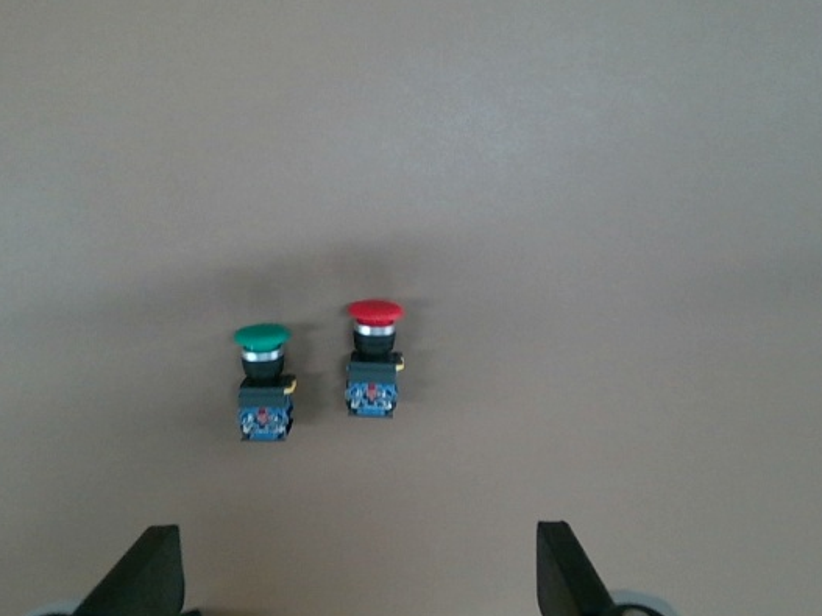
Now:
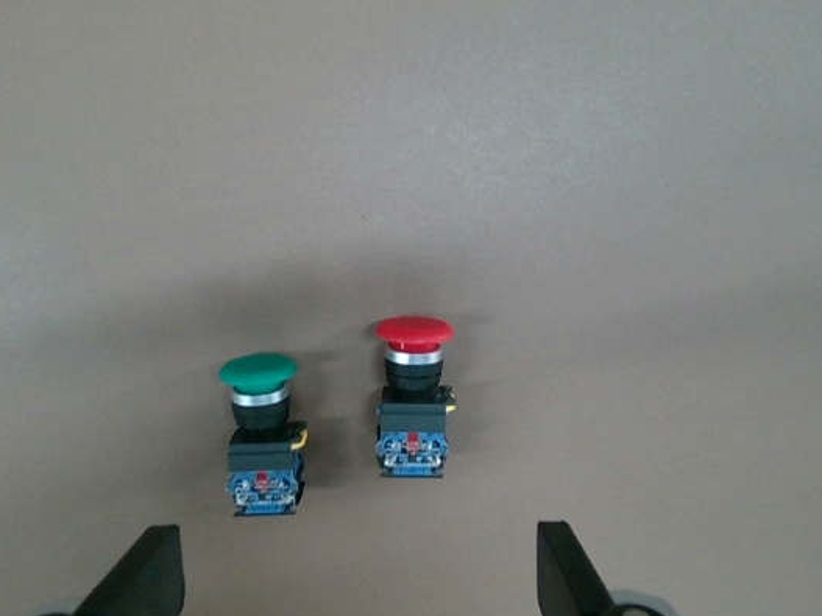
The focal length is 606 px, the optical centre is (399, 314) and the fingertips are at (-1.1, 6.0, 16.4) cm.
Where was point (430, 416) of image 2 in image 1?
[384, 372]
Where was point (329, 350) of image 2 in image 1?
[315, 322]
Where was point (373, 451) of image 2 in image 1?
[343, 397]
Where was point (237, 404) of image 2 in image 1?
[246, 359]
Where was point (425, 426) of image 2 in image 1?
[380, 379]
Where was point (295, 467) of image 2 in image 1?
[286, 406]
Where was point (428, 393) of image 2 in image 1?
[384, 356]
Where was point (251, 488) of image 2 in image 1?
[254, 420]
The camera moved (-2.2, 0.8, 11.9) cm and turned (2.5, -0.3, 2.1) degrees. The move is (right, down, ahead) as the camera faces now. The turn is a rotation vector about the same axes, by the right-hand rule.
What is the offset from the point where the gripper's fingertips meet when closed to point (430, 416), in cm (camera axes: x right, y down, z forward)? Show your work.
Same point in image 1: (384, 372)
Lens distortion: small
Without the rotation = (384, 372) rotated by (-2.5, 0.3, -2.1) degrees = (390, 399)
Shift in x = 390 − 430 = -40 px
Pixels from centre = 390 − 399 = -9 px
Depth = (focal length × move right − pixels from centre × move ahead) / shift = (606 × (-2.2) − (-9) × 11.9) / (-40) = (-1333.2 − (-107.1)) / (-40) = -1226.1 / (-40) = 30.7 cm
Right of the camera = (x − centre x) × depth / focal length = (430 − 399) × 30.7 / 606 = 1.6 cm
Down from the camera = (y − centre y) × depth / focal length = (416 − 314) × 30.7 / 606 = 5.2 cm
From the fingertips = (right, down, depth) − fingertips = (1.6, 5.2, 30.7) − (-1.1, 6.0, 16.4) = (2.7, -0.8, 14.3) cm
Is that point where the fingertips would close? no
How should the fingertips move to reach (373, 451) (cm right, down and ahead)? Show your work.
Same point in image 1: (343, 397)
Lens distortion: small
Without the rotation = (343, 397) rotated by (-2.5, 0.3, -2.1) degrees = (349, 426)
Shift in y = 426 − 451 = -25 px
Pixels from centre = 426 − 314 = 112 px
Depth = (focal length × move down − pixels from centre × move ahead) / shift = (606 × 0.8 − 112 × 11.9) / (-25) = (484.8 − 1332.8) / (-25) = -848 / (-25) = 33.9 cm
Right of the camera = (x − centre x) × depth / focal length = (373 − 399) × 33.9 / 606 = -1.5 cm
Down from the camera = (y − centre y) × depth / focal length = (451 − 314) × 33.9 / 606 = 7.7 cm
From the fingertips = (right, down, depth) − fingertips = (-1.5, 7.7, 33.9) − (-1.1, 6.0, 16.4) = (-0.4, 1.7, 17.5) cm
Is that point where the fingertips would close? no
